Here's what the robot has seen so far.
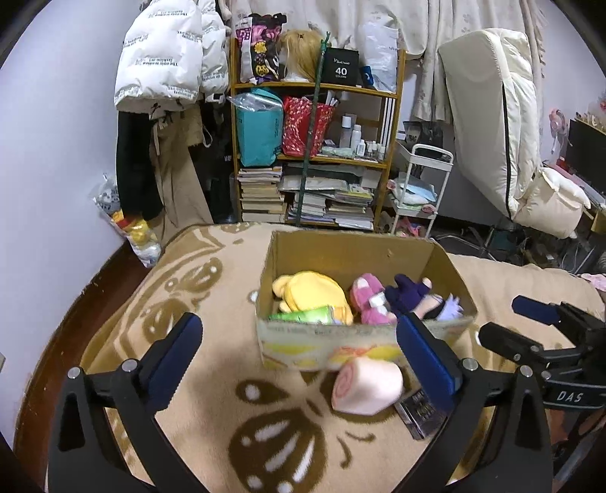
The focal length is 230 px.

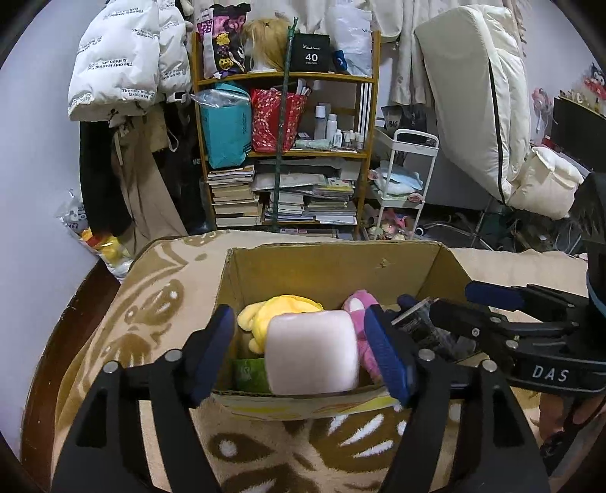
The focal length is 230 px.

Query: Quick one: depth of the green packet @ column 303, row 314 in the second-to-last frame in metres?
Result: ~0.250 m
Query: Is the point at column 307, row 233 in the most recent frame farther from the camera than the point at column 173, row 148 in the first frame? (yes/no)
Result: yes
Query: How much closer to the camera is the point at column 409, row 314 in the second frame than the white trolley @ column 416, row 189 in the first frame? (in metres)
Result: 0.723 m
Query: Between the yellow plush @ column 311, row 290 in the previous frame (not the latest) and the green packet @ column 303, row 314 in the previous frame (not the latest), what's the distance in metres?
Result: ~0.052 m
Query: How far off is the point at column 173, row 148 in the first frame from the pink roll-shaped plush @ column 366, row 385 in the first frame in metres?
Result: ~0.990 m
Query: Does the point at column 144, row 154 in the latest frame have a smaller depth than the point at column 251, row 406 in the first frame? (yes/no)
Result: no
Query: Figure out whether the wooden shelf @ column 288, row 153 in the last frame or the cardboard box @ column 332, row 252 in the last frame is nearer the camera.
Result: the cardboard box
